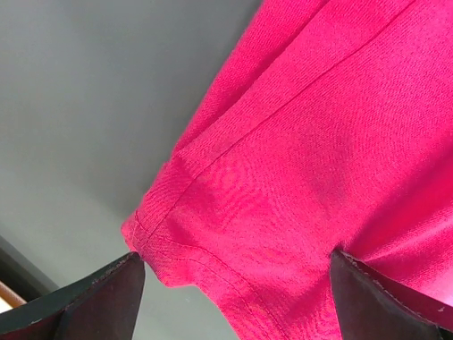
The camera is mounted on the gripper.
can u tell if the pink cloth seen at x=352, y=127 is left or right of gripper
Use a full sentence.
Compared with the jaws, the pink cloth seen at x=352, y=127 is off to the right.
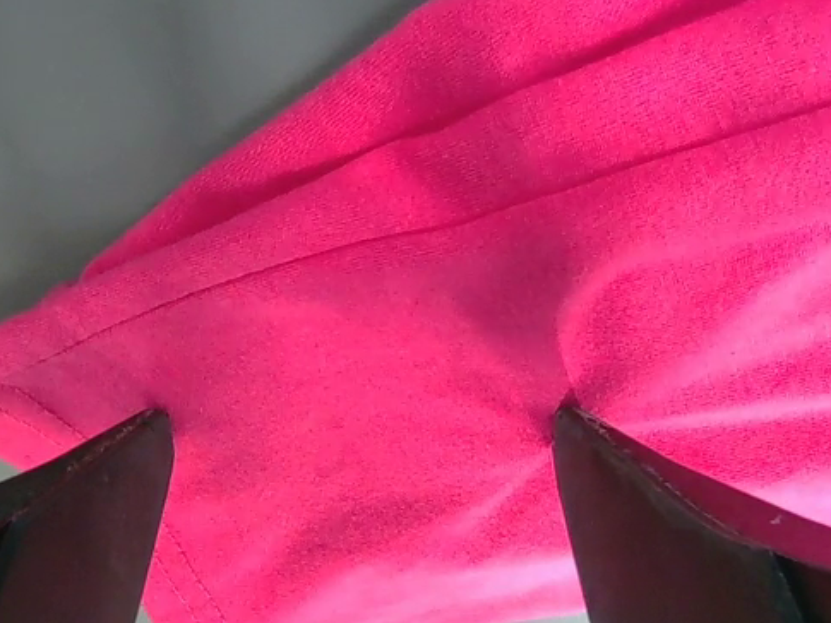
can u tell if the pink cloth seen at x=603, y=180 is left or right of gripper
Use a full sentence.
Compared with the jaws, the pink cloth seen at x=603, y=180 is off to the right.
